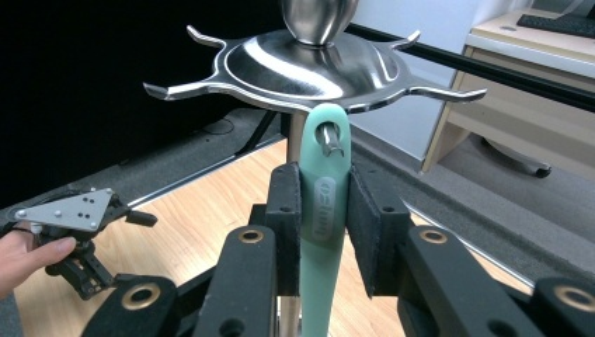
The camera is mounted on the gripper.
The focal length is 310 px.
camera proximity the handle at x=320, y=169 vs the spot at pixel x=587, y=149	the handle at x=320, y=169
true distance the spot at pixel x=587, y=149 to the spot at pixel x=148, y=101	1836 mm
distant one of the spot at pixel x=254, y=166, the spot at pixel x=148, y=101	the spot at pixel x=148, y=101
viewer distance to the spot at pixel x=260, y=252	64 mm
the spot at pixel x=260, y=252 / the handle at x=320, y=169 distance	39 mm
